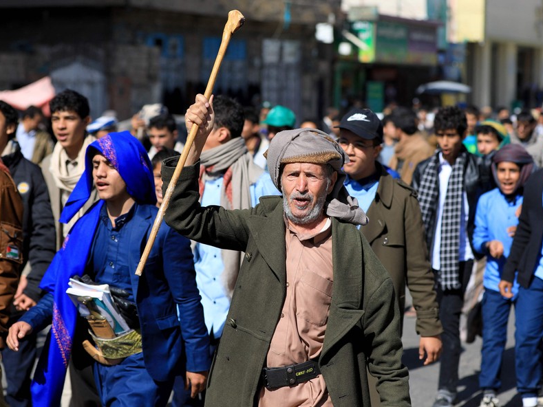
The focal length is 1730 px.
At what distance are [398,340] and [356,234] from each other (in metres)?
0.45

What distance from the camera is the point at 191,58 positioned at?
137 ft

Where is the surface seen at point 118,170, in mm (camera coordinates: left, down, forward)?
(692, -148, 7833)

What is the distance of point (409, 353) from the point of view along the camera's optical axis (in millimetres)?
14741

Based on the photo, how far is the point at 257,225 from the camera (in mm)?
6577

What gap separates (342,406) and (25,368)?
4.66m

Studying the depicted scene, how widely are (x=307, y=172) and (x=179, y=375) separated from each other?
75.5 inches

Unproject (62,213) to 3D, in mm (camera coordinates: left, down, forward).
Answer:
(1014, 49, 8412)

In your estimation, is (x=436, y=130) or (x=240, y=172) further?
(x=436, y=130)

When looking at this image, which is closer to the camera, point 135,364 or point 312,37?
point 135,364

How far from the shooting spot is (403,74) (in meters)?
66.1

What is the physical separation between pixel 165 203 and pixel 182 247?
1.42m

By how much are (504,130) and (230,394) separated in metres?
10.6

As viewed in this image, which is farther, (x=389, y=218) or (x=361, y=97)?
(x=361, y=97)

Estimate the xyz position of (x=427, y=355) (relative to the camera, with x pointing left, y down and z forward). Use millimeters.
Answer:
(-818, 798, 9047)

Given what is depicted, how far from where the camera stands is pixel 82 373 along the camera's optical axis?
8.17m

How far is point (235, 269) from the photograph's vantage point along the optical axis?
982 cm

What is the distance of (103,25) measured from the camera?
3768cm

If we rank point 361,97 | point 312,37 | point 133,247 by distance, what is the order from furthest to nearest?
point 361,97 → point 312,37 → point 133,247

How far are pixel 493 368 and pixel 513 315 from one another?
219 inches

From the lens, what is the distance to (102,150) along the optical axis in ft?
25.7

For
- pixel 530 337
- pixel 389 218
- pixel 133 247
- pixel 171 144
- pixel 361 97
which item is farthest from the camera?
pixel 361 97

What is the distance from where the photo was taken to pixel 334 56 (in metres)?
53.7
